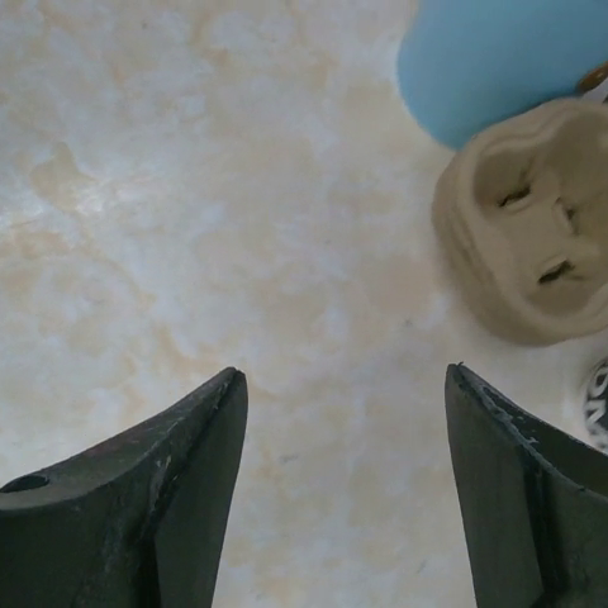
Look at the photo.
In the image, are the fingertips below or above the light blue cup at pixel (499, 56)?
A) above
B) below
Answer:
B)
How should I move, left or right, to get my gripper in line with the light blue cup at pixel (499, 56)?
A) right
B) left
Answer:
A)
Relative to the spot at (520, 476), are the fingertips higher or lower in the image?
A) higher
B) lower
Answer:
A)
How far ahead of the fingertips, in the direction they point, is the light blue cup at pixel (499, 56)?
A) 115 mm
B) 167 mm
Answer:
B)
